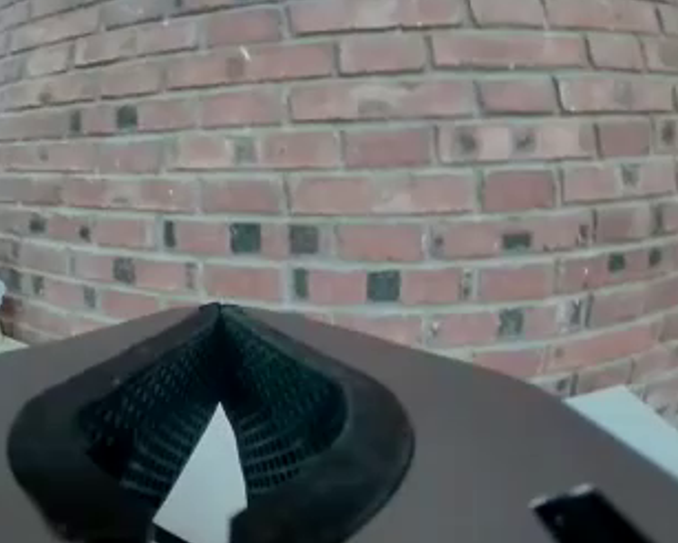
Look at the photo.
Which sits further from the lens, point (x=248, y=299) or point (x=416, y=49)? Point (x=248, y=299)
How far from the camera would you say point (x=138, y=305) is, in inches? 17.9 inches
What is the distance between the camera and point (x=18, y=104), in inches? 13.7 inches
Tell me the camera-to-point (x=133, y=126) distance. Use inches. 14.8 inches
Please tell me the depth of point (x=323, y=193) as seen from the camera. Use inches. 16.3 inches
